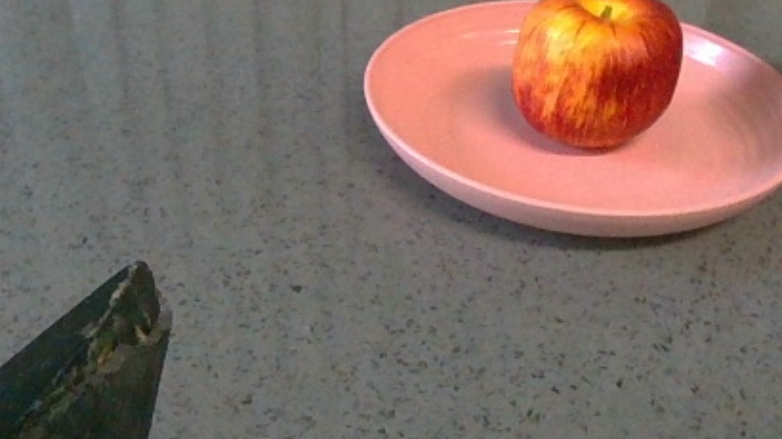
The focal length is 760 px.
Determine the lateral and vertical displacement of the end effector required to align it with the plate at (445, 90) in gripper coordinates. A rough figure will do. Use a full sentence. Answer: The in-plane displacement from the gripper axis to the plate at (445, 90) amounts to 2 cm right and 11 cm down.
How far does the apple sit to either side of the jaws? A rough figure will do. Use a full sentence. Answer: Taken left-right from the claw, the apple is located 7 cm right.
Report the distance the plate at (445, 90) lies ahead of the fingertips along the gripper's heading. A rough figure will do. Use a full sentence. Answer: For the fingertips to be even with the plate, the arm must advance 25 cm.
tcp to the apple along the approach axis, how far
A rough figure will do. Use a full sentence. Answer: Measured along the approach axis, the fingertips are short of the apple by 19 cm.
